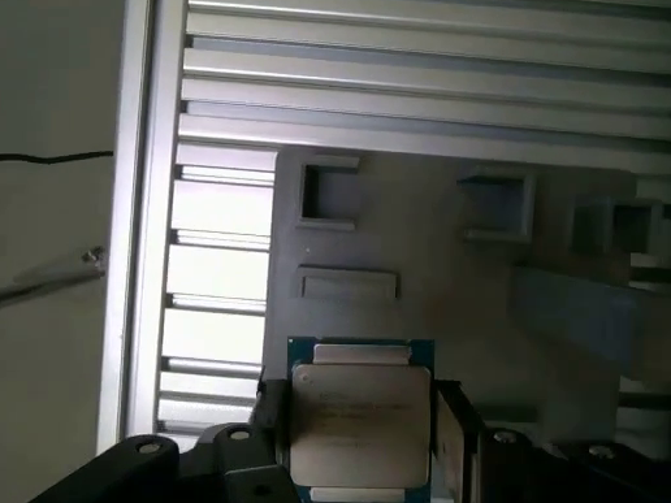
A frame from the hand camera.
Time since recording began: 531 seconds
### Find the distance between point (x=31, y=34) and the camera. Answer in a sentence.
Point (x=31, y=34) is at a depth of 43.9 in.

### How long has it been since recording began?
It has been 531 seconds since recording began.

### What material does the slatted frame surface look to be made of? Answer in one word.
Metal

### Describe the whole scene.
A black gripper holds a computer processor with a silver metal lid and a blue-green edge. Beyond it is a grey plate with several raised bracket-like shapes, resting on a silver slatted metal frame. A plain floor with a dark cable is visible on the left.

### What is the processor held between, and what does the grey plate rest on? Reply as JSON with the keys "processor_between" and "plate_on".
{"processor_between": "black gripper jaws", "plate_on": "silver slatted metal frame"}

